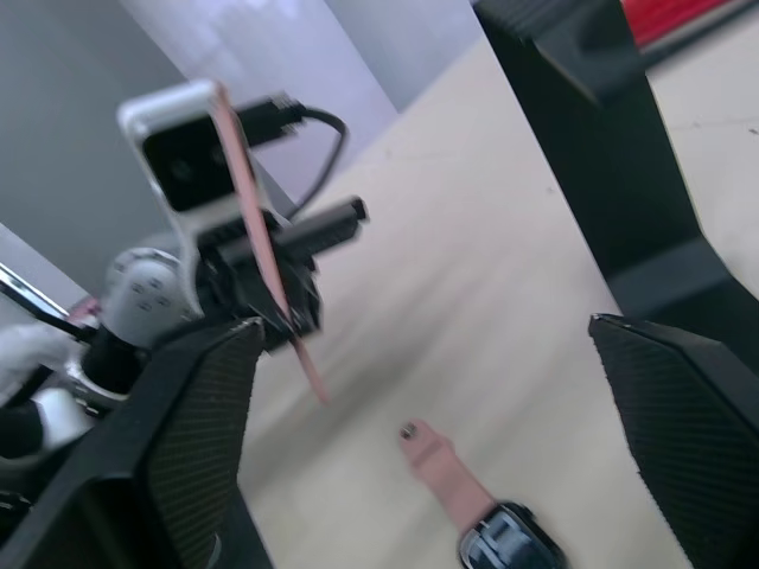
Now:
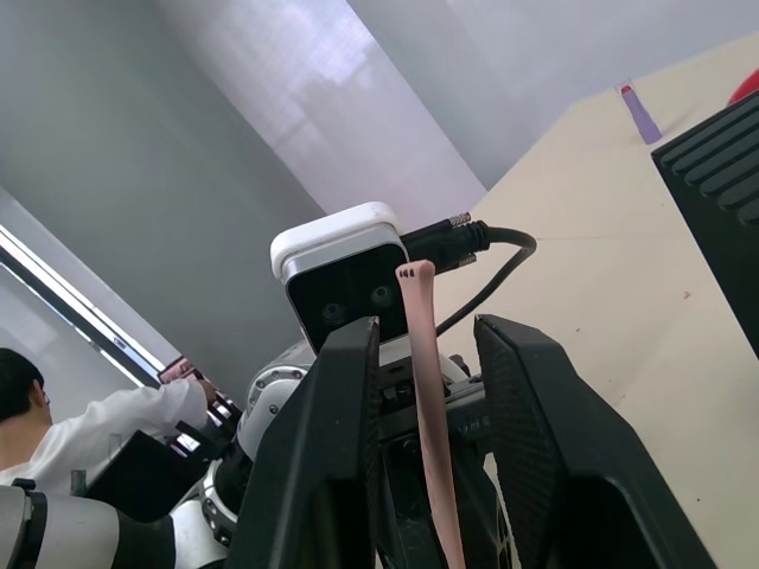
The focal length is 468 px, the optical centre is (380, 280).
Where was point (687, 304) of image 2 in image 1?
[549, 196]
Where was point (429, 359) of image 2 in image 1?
moved
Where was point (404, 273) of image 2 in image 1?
moved
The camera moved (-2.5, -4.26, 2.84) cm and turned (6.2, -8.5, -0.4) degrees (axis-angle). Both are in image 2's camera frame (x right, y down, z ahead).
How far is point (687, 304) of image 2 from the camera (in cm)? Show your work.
In image 1: (549, 196)
Lens distortion: small
With the camera's turn undone = (549, 196) rotated by (-6.2, 8.5, 0.4) degrees = (630, 245)
Parallax in y = 245 − 304 = -59 px
Pixels from centre = 245 − 280 = -35 px
Depth = (focal length × move down − pixels from centre × move ahead) ÷ parallax = (468 × (-4.26) − (-35) × 2.84) ÷ (-59) = (-1993.68 − (-99.4)) ÷ (-59) = -1894.28 ÷ (-59) = 32.1 cm
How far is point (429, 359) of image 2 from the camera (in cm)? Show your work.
In image 1: it moved, so can't triangulate
Depth ≈ 10.2 cm
